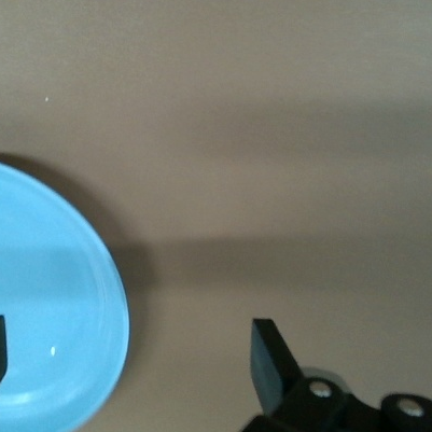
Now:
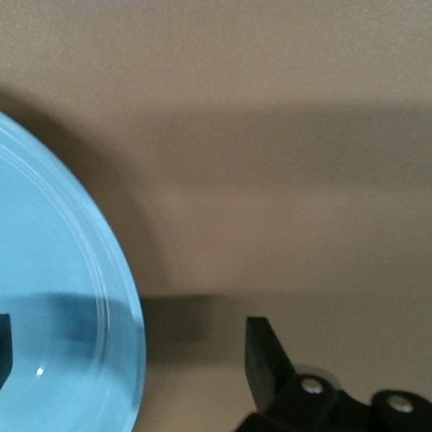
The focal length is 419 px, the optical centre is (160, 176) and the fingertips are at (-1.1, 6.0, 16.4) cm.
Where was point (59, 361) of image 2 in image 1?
[68, 340]
